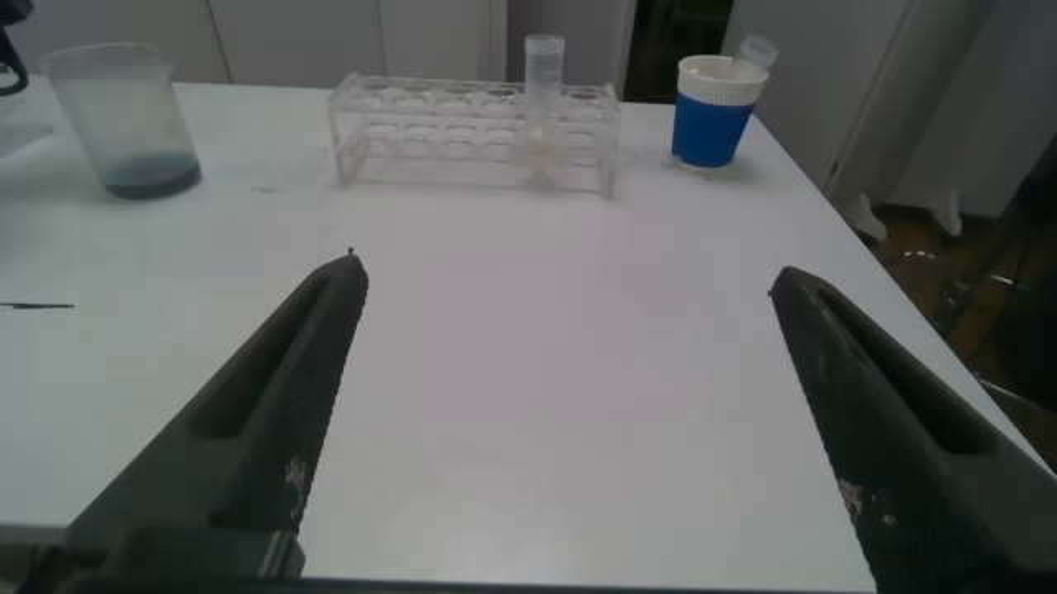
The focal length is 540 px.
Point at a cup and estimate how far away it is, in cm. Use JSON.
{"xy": [720, 89], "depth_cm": 45.4}
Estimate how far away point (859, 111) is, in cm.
141.0
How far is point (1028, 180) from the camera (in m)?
0.879
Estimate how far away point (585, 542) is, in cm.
22.9
